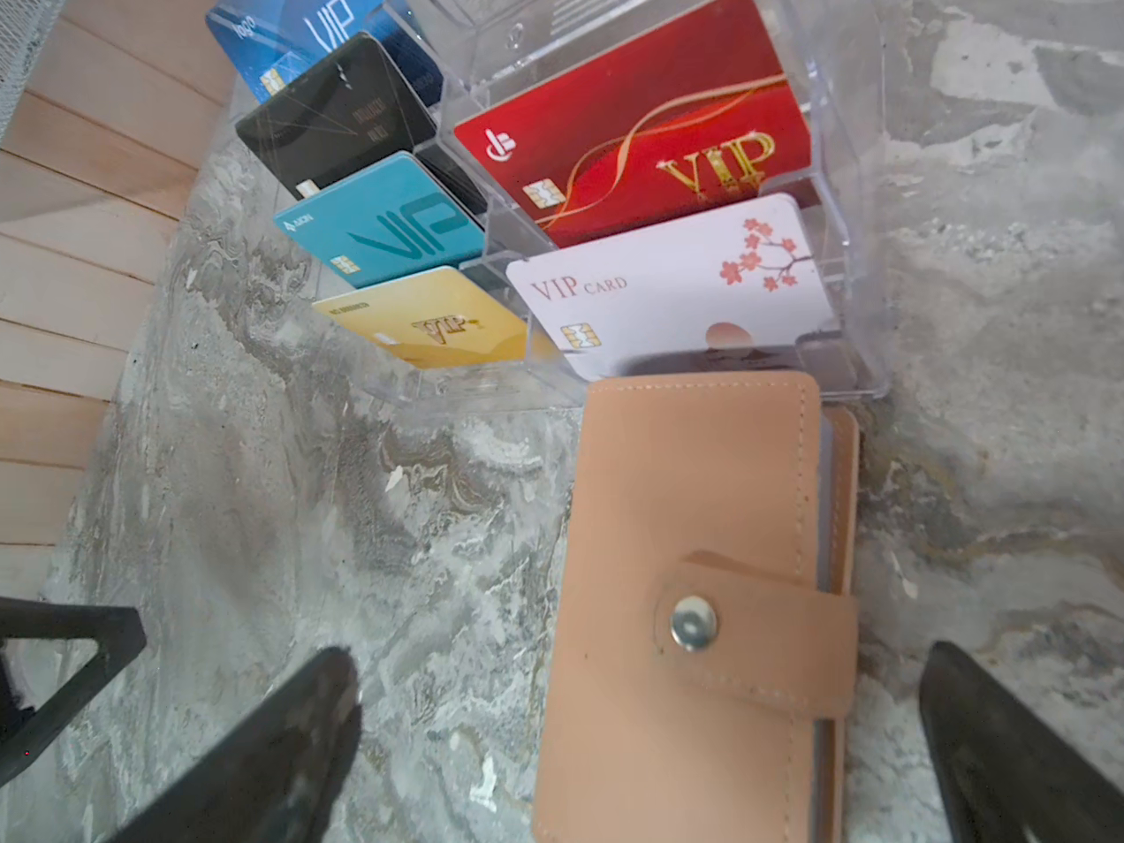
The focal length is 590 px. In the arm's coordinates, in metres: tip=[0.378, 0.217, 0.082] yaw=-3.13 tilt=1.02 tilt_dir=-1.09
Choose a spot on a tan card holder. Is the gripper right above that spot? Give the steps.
Tan card holder: pixel (690, 745)
Spot straight below the gripper: (792, 649)
Gap right in the image ≈ -0.008 m
Gap up in the image ≈ -0.015 m
Image right, in the arm's axes = (cos(yaw), sin(yaw)) = (cos(-3.13), sin(-3.13)) = (-1.000, -0.012)
Image up, in the arm's axes = (-sin(yaw), cos(yaw)) = (0.012, -1.000)
Move = gap right × image right + gap up × image up = -0.008 × (-1.000, -0.012) + (-0.015) × (0.012, -1.000) = (0.008, 0.015) m
Target = tip + move = (0.378, 0.217) + (0.008, 0.015) = (0.386, 0.232) m
Distance to move = √(0.008² + 0.015²) = 0.017 m
Lined up (within 0.02 m)? 0.017 < 0.02, so yes
